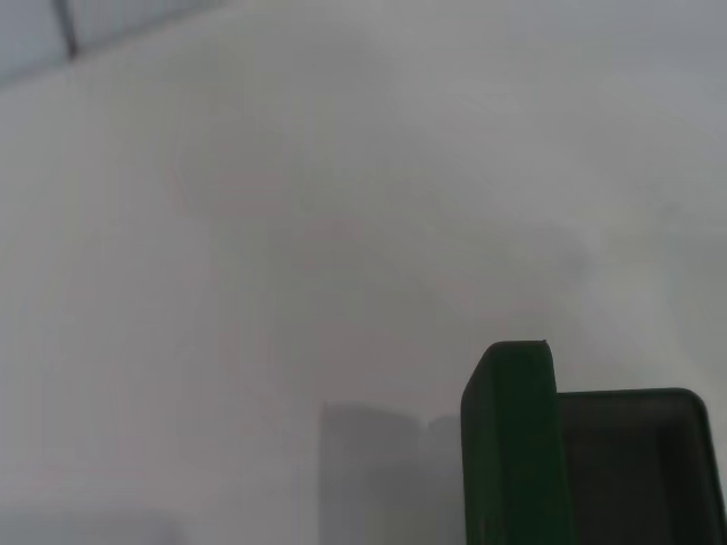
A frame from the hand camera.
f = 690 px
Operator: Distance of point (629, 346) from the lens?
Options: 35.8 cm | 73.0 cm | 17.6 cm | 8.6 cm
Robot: 35.8 cm
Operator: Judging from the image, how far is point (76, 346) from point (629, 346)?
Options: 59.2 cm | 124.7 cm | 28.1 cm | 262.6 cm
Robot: 28.1 cm
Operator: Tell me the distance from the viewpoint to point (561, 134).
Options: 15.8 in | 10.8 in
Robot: 15.8 in
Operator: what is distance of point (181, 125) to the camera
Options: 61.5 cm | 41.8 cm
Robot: 41.8 cm
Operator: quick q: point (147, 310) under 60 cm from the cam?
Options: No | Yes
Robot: Yes
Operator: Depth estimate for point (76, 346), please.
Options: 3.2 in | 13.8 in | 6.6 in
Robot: 13.8 in
